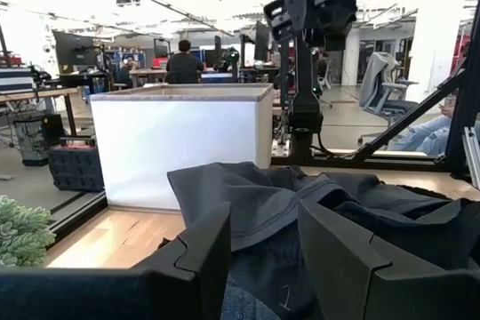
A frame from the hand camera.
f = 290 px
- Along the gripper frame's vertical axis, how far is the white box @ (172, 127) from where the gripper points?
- It's 5.3 cm down.
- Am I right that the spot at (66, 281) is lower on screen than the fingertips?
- Yes.
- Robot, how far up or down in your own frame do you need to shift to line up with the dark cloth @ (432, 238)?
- Around 9.9 cm down, I think.
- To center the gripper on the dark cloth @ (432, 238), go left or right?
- Hmm, right.
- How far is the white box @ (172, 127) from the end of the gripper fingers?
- The white box is 39.7 cm away.
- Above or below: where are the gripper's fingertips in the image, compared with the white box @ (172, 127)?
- In the image, the gripper's fingertips are below the white box @ (172, 127).
